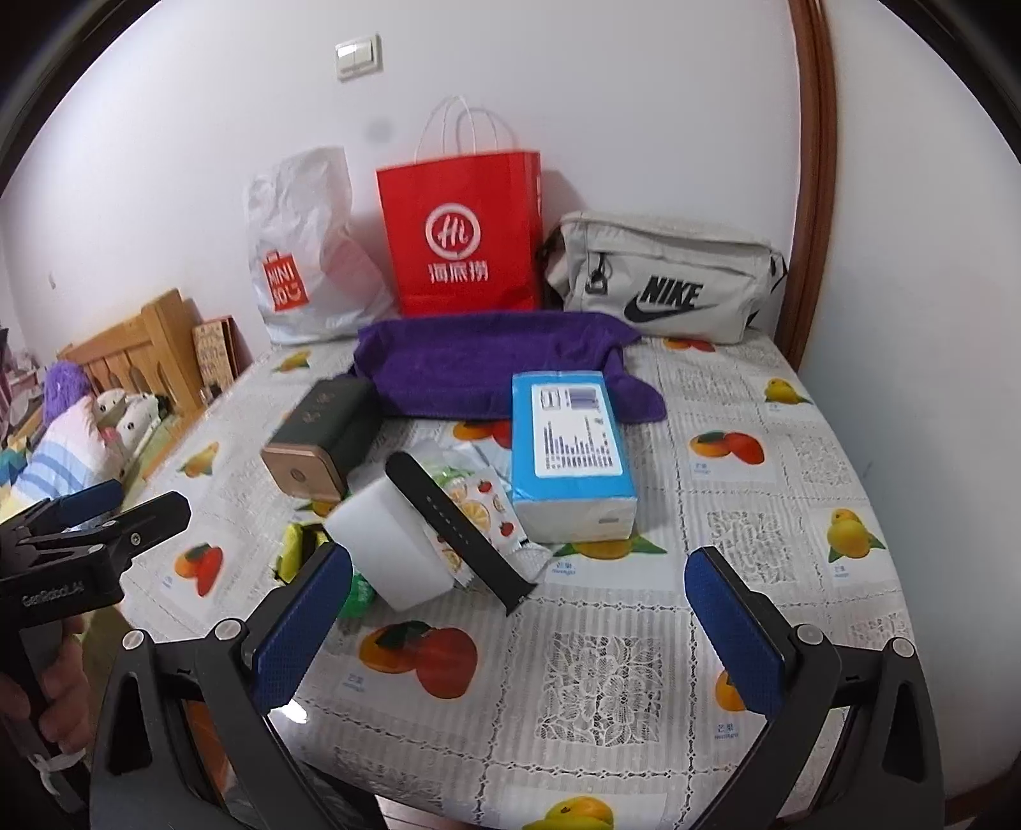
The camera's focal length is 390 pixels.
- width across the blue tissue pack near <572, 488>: 86 mm
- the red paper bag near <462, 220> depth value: 510 mm
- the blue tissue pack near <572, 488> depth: 271 mm
